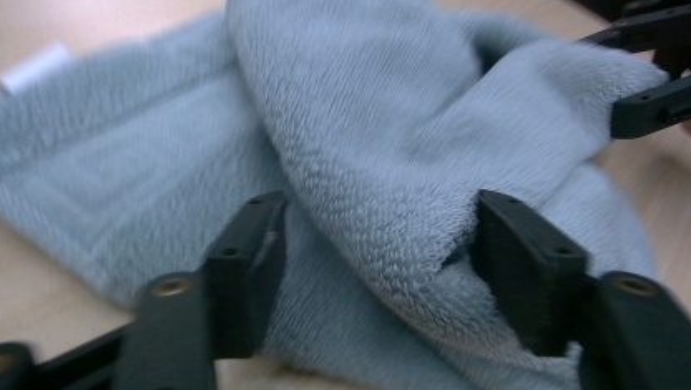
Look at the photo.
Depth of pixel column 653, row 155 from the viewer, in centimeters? 28.6
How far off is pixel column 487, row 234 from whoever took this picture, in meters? 0.094
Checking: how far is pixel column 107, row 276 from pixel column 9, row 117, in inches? 3.2
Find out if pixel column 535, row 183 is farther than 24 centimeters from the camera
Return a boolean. False
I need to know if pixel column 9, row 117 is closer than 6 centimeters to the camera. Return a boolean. False
